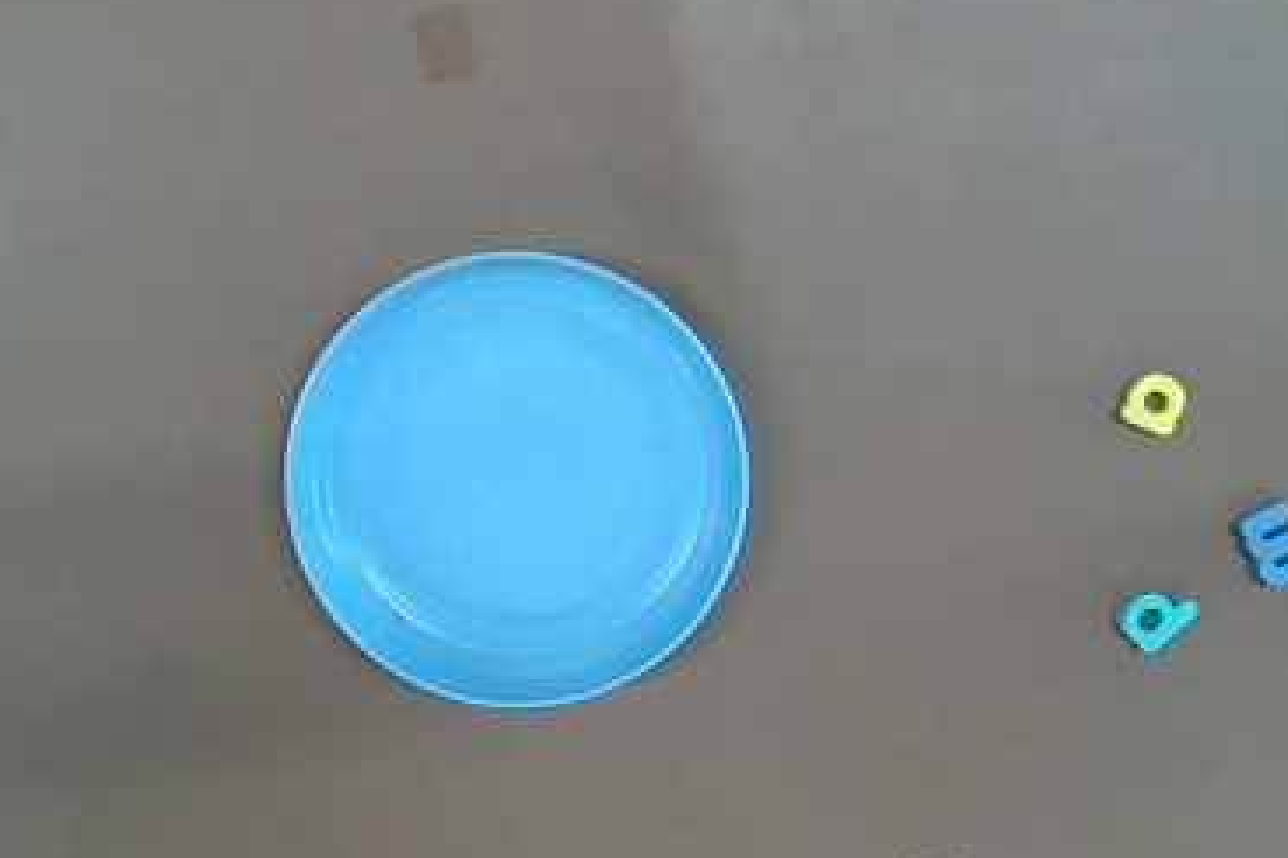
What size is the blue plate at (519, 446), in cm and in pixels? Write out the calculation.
Actual size: about 19.8 cm
Opposite edges: (285, 479), (747, 479)
Size in pixels = 747 - 285 = 462 px
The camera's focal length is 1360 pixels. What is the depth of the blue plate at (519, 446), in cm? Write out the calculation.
Distance from the camera = focal length * actual size / size in pixels = 1360 * 19.8 / 462 = 58.3 cm
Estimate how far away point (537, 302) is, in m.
0.587
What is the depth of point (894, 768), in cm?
62.0
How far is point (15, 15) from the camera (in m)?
0.574
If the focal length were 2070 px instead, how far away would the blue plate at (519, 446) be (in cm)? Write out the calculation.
Distance from the camera = focal length * actual size / size in pixels = 2070 * 19.8 / 462 = 88.7 cm
